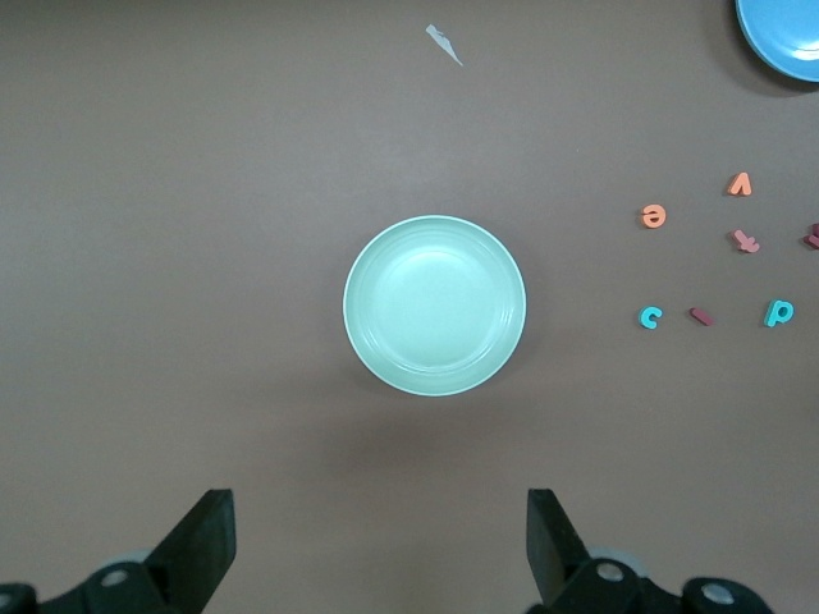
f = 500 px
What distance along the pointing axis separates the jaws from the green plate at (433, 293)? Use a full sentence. Counting only the direction the gripper points, the green plate at (433, 293) is ahead of the jaw tips by 397 mm.
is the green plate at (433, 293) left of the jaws No
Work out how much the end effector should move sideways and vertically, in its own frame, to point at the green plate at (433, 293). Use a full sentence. To line the gripper up with the green plate at (433, 293) in its own frame, it should move 32 mm to the right and 49 mm up.
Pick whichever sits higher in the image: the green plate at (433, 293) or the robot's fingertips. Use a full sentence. The green plate at (433, 293) is higher in the image.
